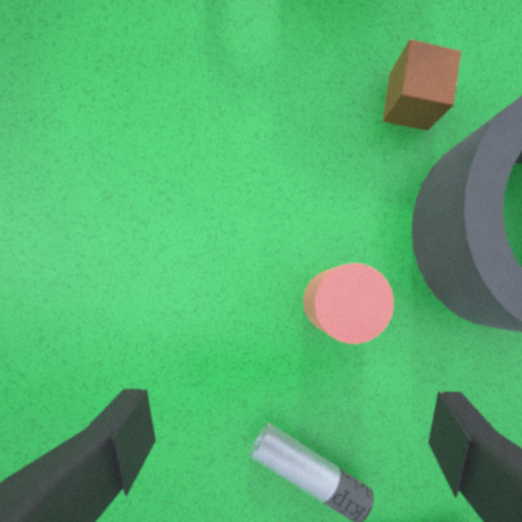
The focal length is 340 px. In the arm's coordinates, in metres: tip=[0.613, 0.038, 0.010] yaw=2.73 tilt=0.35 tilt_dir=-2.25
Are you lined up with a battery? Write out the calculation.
Battery: at (312, 474)
Spot straight below the gripper: (282, 373)
Offset right in the picture ≈ 0.014 m
Offset up in the picture ≈ -0.045 m
Picture right, in the arm's axes = (cos(yaw), sin(yaw)) = (cos(2.73), sin(2.73)) = (-0.916, 0.400)
Picture up, in the arm's axes = (-sin(yaw), cos(yaw)) = (-0.400, -0.916)
Move = offset right · picture right + offset up · picture up = 0.014 · (-0.916, 0.400) + (-0.045) · (-0.400, -0.916) = (0.005, 0.047) m
New position = tip + move = (0.613, 0.038) + (0.005, 0.047) = (0.618, 0.085) m
Distance to move = √(0.005² + 0.047²) = 0.047 m
Lined up (within 0.02 m)? 0.047 ≥ 0.02, so no
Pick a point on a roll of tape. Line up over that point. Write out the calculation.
Roll of tape: at (474, 224)
Spot straight below the gripper: (282, 373)
Offset right in the picture ≈ 0.073 m
Offset up in the picture ≈ 0.071 m
Picture right, in the arm's axes = (cos(yaw), sin(yaw)) = (cos(2.73), sin(2.73)) = (-0.916, 0.400)
Picture up, in the arm's axes = (-sin(yaw), cos(yaw)) = (-0.400, -0.916)
Move = offset right · picture right + offset up · picture up = 0.073 · (-0.916, 0.400) + 0.071 · (-0.400, -0.916) = (-0.095, -0.036) m
New position = tip + move = (0.613, 0.038) + (-0.095, -0.036) = (0.518, 0.002) m
Distance to move = √((-0.095)² + (-0.036)²) = 0.102 m
Lined up already (within 0.02 m)? 0.102 ≥ 0.02, so no
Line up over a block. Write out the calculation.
Block: at (422, 86)
Spot straight below the gripper: (282, 373)
Offset right in the picture ≈ 0.060 m
Offset up in the picture ≈ 0.137 m
Picture right, in the arm's axes = (cos(yaw), sin(yaw)) = (cos(2.73), sin(2.73)) = (-0.916, 0.400)
Picture up, in the arm's axes = (-sin(yaw), cos(yaw)) = (-0.400, -0.916)
Move = offset right · picture right + offset up · picture up = 0.060 · (-0.916, 0.400) + 0.137 · (-0.400, -0.916) = (-0.110, -0.101) m
New position = tip + move = (0.613, 0.038) + (-0.110, -0.101) = (0.503, -0.063) m
Distance to move = √((-0.110)² + (-0.101)²) = 0.149 m
Lined up already (within 0.02 m)? 0.149 ≥ 0.02, so no
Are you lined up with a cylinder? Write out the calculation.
Cylinder: at (349, 303)
Spot straight below the gripper: (282, 373)
Offset right in the picture ≈ 0.025 m
Offset up in the picture ≈ 0.038 m
Picture right, in the arm's axes = (cos(yaw), sin(yaw)) = (cos(2.73), sin(2.73)) = (-0.916, 0.400)
Picture up, in the arm's axes = (-sin(yaw), cos(yaw)) = (-0.400, -0.916)
Move = offset right · picture right + offset up · picture up = 0.025 · (-0.916, 0.400) + 0.038 · (-0.400, -0.916) = (-0.038, -0.025) m
New position = tip + move = (0.613, 0.038) + (-0.038, -0.025) = (0.575, 0.013) m
Distance to move = √((-0.038)² + (-0.025)²) = 0.045 m
Lined up (within 0.02 m)? 0.045 ≥ 0.02, so no
